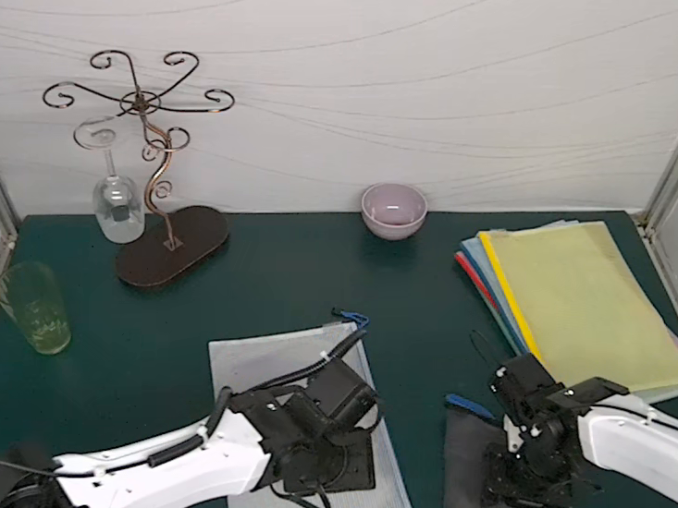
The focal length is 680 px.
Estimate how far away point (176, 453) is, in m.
0.520
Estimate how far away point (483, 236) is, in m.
1.192
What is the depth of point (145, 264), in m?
1.138
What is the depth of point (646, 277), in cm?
117.0
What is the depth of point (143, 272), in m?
1.135
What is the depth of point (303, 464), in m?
0.631
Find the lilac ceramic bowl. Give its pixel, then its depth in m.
(390, 212), 1.214 m
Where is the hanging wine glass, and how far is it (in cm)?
(117, 216), 99.5 cm
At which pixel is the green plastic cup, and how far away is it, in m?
(30, 296), 1.009 m
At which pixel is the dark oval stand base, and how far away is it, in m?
(175, 247), 1.185 m
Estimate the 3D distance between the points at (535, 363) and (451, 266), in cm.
44.5
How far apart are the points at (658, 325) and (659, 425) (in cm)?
56.5
